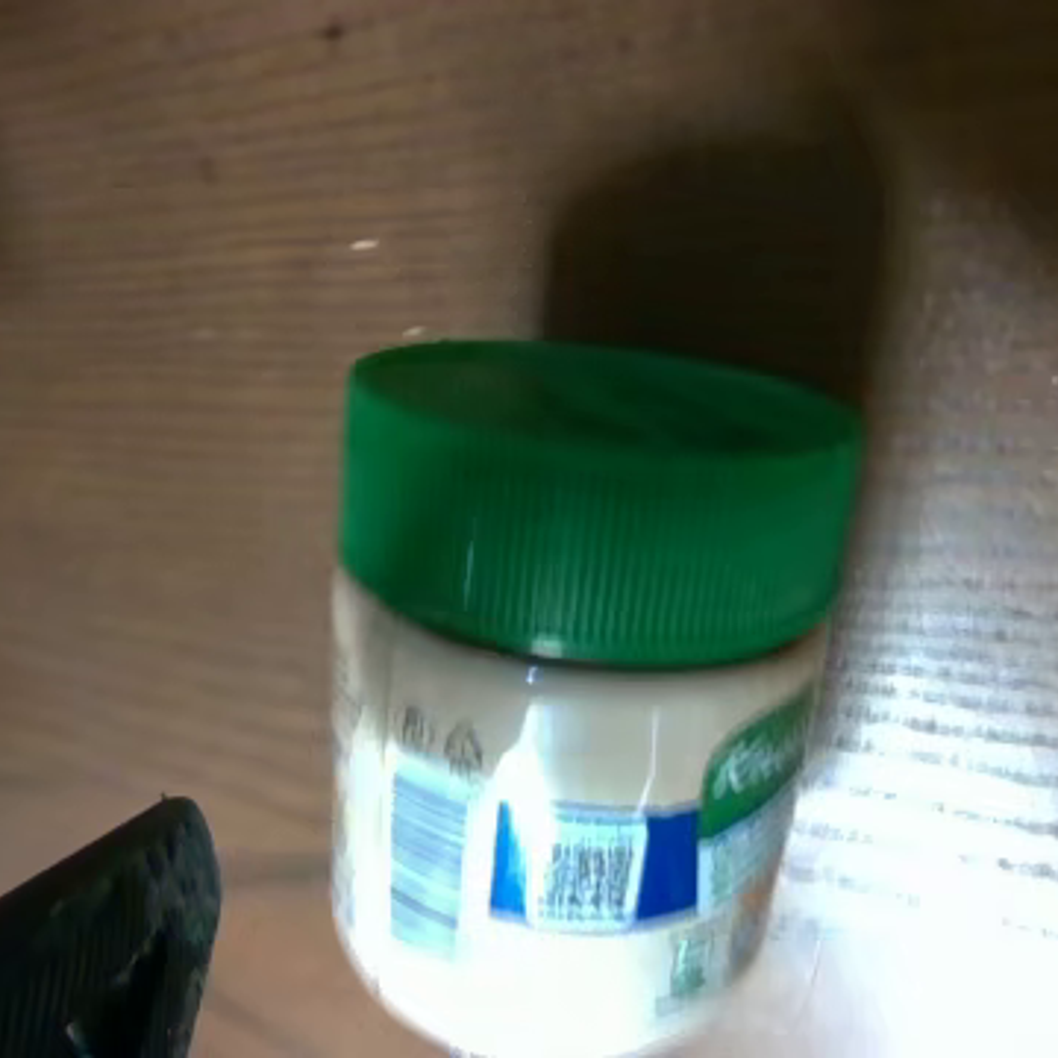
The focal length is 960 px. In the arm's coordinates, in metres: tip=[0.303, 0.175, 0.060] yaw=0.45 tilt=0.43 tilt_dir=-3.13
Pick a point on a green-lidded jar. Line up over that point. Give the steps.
Green-lidded jar: pixel (601, 489)
Spot straight below the gripper: (666, 820)
Gap right in the image ≈ -0.006 m
Gap up in the image ≈ 0.037 m
Image right, in the arm's axes = (cos(yaw), sin(yaw)) = (cos(0.45), sin(0.45)) = (0.900, 0.435)
Image up, in the arm's axes = (-sin(yaw), cos(yaw)) = (-0.435, 0.900)
Move = gap right × image right + gap up × image up = -0.006 × (0.900, 0.435) + 0.037 × (-0.435, 0.900) = (-0.021, 0.031) m
New position = tip + move = (0.303, 0.175) + (-0.021, 0.031) = (0.282, 0.206) m
Length of the move = √((-0.021)² + 0.031²) = 0.037 m
Lined up before moving (within 0.02 m)? 0.037 ≥ 0.02, so no
